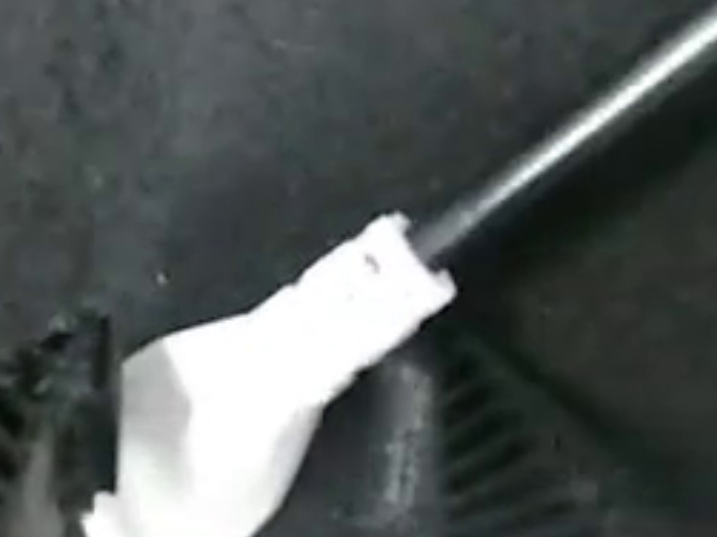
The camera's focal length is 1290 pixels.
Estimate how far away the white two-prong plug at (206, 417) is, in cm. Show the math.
Real size ≈ 1.9 cm
Endpoints: (129, 358), (290, 482)
Size in the image = sqrt((290 - 129)^2 + (482 - 358)^2) = 203 px
Depth = focal length * real size / size in the image = 1290 * 1.9 / 203 = 12.1 cm
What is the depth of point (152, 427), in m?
0.121
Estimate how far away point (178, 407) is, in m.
0.119
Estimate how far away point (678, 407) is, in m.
0.112
